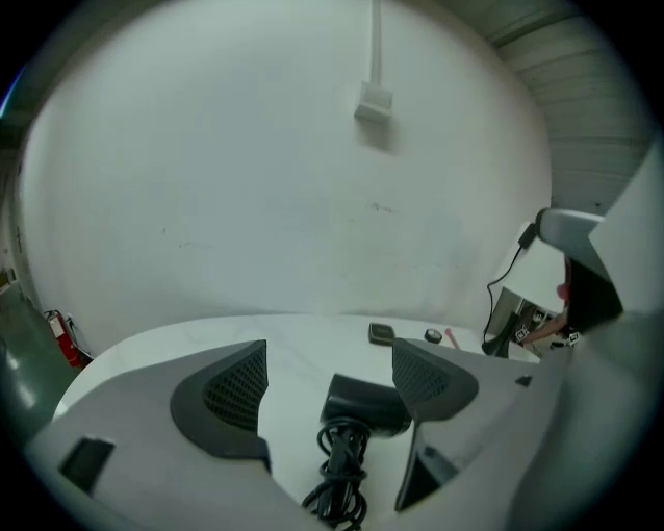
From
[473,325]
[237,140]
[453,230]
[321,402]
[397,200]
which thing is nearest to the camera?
[321,402]

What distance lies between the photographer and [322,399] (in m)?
0.213

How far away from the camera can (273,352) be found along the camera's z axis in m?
0.288

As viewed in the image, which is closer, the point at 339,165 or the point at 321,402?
the point at 321,402

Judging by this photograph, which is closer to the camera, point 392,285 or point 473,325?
point 392,285

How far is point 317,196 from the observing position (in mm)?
347

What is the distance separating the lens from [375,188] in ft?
1.200

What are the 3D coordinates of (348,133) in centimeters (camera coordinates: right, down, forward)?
(3.9, -31.6, 31.0)

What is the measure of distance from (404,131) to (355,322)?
548 millimetres

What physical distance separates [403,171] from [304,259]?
0.354 meters

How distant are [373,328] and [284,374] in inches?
9.10

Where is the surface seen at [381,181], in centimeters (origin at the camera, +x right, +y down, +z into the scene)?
(12.6, -21.4, 36.3)

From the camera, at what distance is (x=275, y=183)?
0.319 m

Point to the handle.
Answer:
[339, 479]

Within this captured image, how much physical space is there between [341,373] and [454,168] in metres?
0.660

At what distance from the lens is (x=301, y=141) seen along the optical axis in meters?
0.298

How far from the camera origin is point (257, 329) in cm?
34.0

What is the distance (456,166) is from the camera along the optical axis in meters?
0.385
